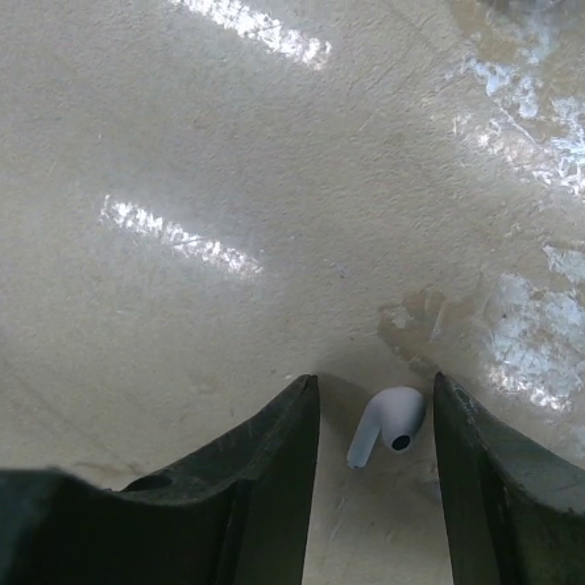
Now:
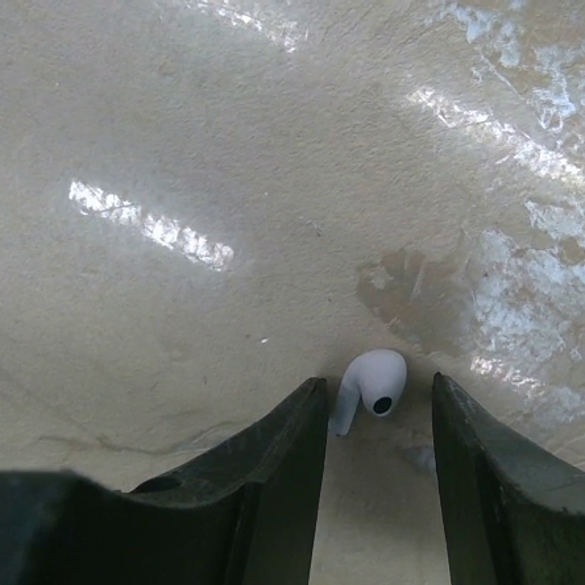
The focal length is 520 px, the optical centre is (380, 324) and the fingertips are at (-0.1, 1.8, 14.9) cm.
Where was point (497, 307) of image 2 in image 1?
[515, 347]
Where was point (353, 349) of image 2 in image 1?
[374, 387]
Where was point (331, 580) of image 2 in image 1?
out of view
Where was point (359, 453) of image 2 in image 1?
[378, 487]
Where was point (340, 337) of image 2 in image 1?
[361, 375]
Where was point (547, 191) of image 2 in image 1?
[565, 236]
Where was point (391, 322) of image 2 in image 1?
[412, 360]
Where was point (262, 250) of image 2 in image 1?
[288, 291]
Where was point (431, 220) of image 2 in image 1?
[451, 263]
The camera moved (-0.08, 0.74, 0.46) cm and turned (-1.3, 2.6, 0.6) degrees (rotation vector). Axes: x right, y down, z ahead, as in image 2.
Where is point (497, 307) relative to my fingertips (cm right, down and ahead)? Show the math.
In image 1: (515, 347)
Lens distortion: small
Without the rotation = (515, 347) rotated by (1.3, -2.6, -0.6) degrees = (490, 334)
Shift in y = 334 - 307 = 27 px
Pixels from centre = 334 - 324 = 10 px
Depth = (focal length × move down - pixels from centre × move ahead) / shift = (520 × 0.74 - 10 × 0.46) / 27 = (384.8 - 4.6) / 27 = 380.2 / 27 = 14.1 cm
Right of the camera = (x - centre x) × depth / focal length = (497 - 380) × 14.1 / 520 = 3.2 cm
Down from the camera = (y - centre y) × depth / focal length = (307 - 324) × 14.1 / 520 = -0.5 cm
From the fingertips = (right, down, depth) - fingertips = (3.2, -0.5, 14.1) - (-0.1, 1.8, 14.9) = (3.3, -2.3, -0.8) cm
Would the fingertips close on that exact spot? no
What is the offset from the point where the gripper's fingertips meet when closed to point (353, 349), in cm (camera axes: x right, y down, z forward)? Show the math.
In image 1: (374, 387)
Lens distortion: small
Without the rotation = (374, 387) rotated by (1.3, -2.6, -0.6) degrees = (351, 375)
Shift in y = 375 - 349 = 26 px
Pixels from centre = 375 - 324 = 51 px
Depth = (focal length × move down - pixels from centre × move ahead) / shift = (520 × 0.74 - 51 × 0.46) / 26 = (384.8 - 23.46) / 26 = 361.34 / 26 = 13.9 cm
Right of the camera = (x - centre x) × depth / focal length = (353 - 380) × 13.9 / 520 = -0.7 cm
Down from the camera = (y - centre y) × depth / focal length = (349 - 324) × 13.9 / 520 = 0.7 cm
From the fingertips = (right, down, depth) - fingertips = (-0.7, 0.7, 13.9) - (-0.1, 1.8, 14.9) = (-0.6, -1.1, -1.0) cm
Would the fingertips close on that exact spot? maybe
